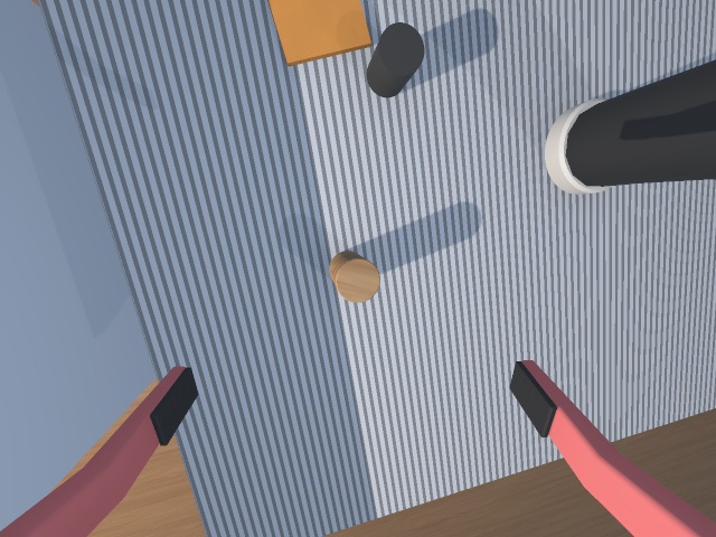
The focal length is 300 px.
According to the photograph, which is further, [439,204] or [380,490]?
[380,490]

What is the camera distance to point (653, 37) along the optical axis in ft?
1.011

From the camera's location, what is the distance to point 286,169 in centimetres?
26.4

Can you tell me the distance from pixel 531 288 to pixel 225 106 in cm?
34.9

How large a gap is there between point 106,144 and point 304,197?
0.519 ft

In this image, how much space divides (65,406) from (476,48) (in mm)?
808

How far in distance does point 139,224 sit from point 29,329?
449 millimetres

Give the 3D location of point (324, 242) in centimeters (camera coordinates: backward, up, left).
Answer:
(-28.0, 2.5, 3.1)

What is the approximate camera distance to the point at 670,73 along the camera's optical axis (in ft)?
1.044

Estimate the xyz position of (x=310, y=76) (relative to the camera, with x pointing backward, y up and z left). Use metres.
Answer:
(-0.255, 0.164, 0.041)

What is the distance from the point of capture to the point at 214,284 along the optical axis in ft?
0.879

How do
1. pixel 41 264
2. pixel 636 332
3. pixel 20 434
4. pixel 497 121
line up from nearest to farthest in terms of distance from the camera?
pixel 497 121 < pixel 636 332 < pixel 20 434 < pixel 41 264

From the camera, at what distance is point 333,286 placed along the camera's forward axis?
0.946 feet

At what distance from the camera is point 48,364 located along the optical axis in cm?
51.0

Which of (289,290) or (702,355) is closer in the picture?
(289,290)

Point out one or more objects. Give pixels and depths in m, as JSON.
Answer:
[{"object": "cylinder", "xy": [354, 276], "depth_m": 0.230}, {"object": "tile", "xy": [319, 28], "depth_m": 0.245}]

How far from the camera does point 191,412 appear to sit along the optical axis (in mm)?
283

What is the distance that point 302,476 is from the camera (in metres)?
0.315
